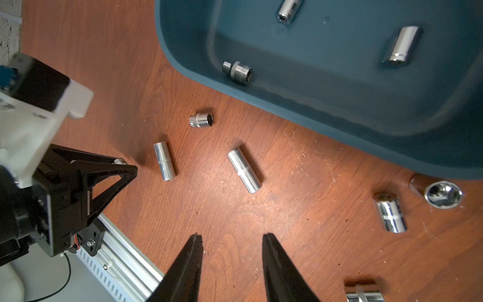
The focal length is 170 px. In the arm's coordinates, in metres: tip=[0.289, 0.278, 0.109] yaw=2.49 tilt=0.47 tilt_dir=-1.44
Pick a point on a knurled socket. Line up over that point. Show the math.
Knurled socket: at (238, 70)
Going straight down, the gripper lands at: (266, 186)
Error right in the image ≈ -0.028 m
Error up in the image ≈ 0.111 m
Image right, in the arm's axes = (cos(yaw), sin(yaw)) = (cos(2.49), sin(2.49)) = (-0.795, 0.606)
Image up, in the arm's axes = (-sin(yaw), cos(yaw)) = (-0.606, -0.795)
Move = error right × image right + error up × image up = -0.028 × (-0.795, 0.606) + 0.111 × (-0.606, -0.795) = (-0.045, -0.105) m
New position = tip + move = (0.289, 0.278) + (-0.045, -0.105) = (0.244, 0.173) m
Length of the move = √((-0.045)² + (-0.105)²) = 0.114 m
Lined up already (within 0.02 m)? 0.114 ≥ 0.02, so no
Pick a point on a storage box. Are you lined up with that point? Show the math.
Storage box: at (339, 117)
Going straight down, the gripper lands at: (266, 186)
Error right in the image ≈ 0.063 m
Error up in the image ≈ 0.069 m
Image right, in the arm's axes = (cos(yaw), sin(yaw)) = (cos(2.49), sin(2.49)) = (-0.795, 0.606)
Image up, in the arm's axes = (-sin(yaw), cos(yaw)) = (-0.606, -0.795)
Move = error right × image right + error up × image up = 0.063 × (-0.795, 0.606) + 0.069 × (-0.606, -0.795) = (-0.092, -0.017) m
New position = tip + move = (0.289, 0.278) + (-0.092, -0.017) = (0.197, 0.261) m
Length of the move = √((-0.092)² + (-0.017)²) = 0.094 m
Lined up (within 0.02 m)? 0.094 ≥ 0.02, so no
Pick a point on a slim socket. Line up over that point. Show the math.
Slim socket: at (287, 10)
Going straight down, the gripper lands at: (266, 186)
Error right in the image ≈ 0.016 m
Error up in the image ≈ 0.153 m
Image right, in the arm's axes = (cos(yaw), sin(yaw)) = (cos(2.49), sin(2.49)) = (-0.795, 0.606)
Image up, in the arm's axes = (-sin(yaw), cos(yaw)) = (-0.606, -0.795)
Move = error right × image right + error up × image up = 0.016 × (-0.795, 0.606) + 0.153 × (-0.606, -0.795) = (-0.105, -0.112) m
New position = tip + move = (0.289, 0.278) + (-0.105, -0.112) = (0.184, 0.166) m
Length of the move = √((-0.105)² + (-0.112)²) = 0.154 m
Lined up already (within 0.02 m)? 0.154 ≥ 0.02, so no
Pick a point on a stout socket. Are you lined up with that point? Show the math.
Stout socket: at (402, 47)
Going straight down, the gripper lands at: (266, 186)
Error right in the image ≈ 0.094 m
Error up in the image ≈ 0.114 m
Image right, in the arm's axes = (cos(yaw), sin(yaw)) = (cos(2.49), sin(2.49)) = (-0.795, 0.606)
Image up, in the arm's axes = (-sin(yaw), cos(yaw)) = (-0.606, -0.795)
Move = error right × image right + error up × image up = 0.094 × (-0.795, 0.606) + 0.114 × (-0.606, -0.795) = (-0.144, -0.034) m
New position = tip + move = (0.289, 0.278) + (-0.144, -0.034) = (0.145, 0.244) m
Length of the move = √((-0.144)² + (-0.034)²) = 0.148 m
Lined up (within 0.02 m)? 0.148 ≥ 0.02, so no
